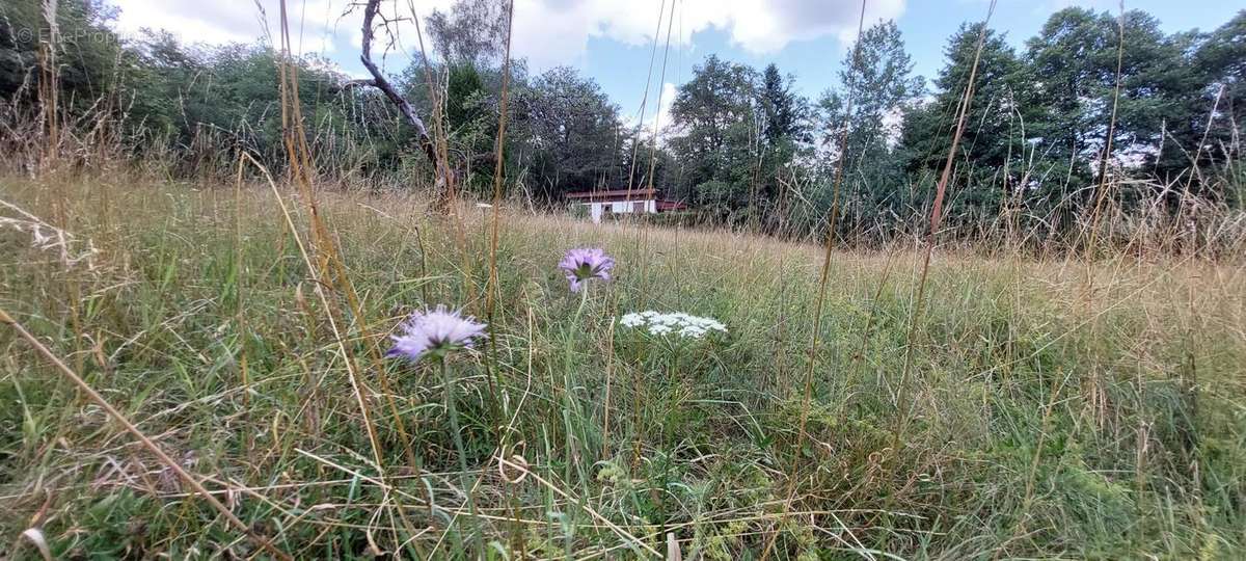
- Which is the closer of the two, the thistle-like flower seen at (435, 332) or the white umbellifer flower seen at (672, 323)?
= thistle-like flower
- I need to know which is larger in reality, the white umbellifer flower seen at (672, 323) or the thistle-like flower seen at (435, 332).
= white umbellifer flower
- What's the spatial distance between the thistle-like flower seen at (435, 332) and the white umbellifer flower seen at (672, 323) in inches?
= 7.4
